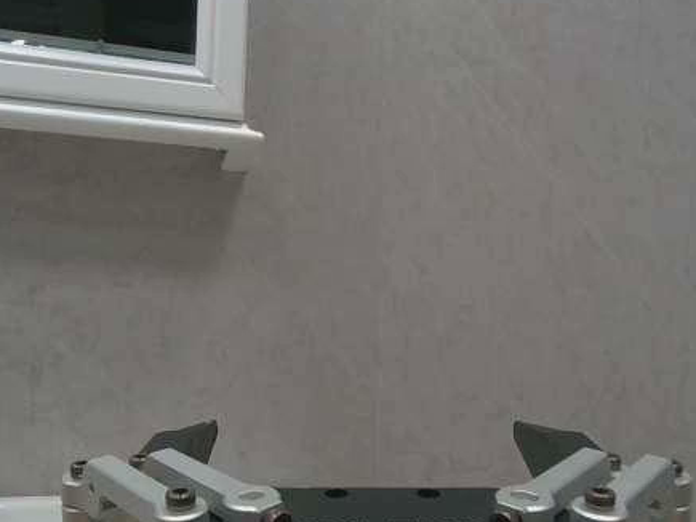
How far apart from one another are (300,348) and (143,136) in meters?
0.292

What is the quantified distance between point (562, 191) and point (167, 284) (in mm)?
529

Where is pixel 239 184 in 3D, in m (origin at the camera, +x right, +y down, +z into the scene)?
(-0.126, -0.088, 0.726)

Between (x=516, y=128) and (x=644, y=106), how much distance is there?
0.213 metres

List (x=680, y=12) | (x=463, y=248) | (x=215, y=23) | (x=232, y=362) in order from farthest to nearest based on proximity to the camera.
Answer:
(x=680, y=12) → (x=463, y=248) → (x=232, y=362) → (x=215, y=23)

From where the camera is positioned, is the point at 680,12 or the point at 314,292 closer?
the point at 314,292

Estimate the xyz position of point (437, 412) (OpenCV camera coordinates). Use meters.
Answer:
(0.111, 0.188, 0.771)

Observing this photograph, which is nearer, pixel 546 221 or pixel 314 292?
pixel 314 292

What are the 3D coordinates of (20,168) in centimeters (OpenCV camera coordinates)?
(-35.0, -9.8, 66.0)

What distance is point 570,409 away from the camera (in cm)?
82.3

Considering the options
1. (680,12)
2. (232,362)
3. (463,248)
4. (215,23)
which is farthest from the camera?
(680,12)

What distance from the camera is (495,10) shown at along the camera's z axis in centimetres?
84.5

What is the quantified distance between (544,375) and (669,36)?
0.533 metres

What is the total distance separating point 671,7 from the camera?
3.051 feet

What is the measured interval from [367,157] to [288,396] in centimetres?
30.4

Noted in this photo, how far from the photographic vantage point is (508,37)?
847mm

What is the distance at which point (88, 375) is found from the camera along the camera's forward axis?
66.0 cm

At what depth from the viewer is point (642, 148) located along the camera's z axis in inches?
35.15

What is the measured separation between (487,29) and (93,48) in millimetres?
498

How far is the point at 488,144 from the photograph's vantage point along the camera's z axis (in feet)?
2.705

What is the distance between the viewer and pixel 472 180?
813 mm

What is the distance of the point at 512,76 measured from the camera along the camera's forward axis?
0.844 meters

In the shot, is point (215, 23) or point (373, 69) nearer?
point (215, 23)
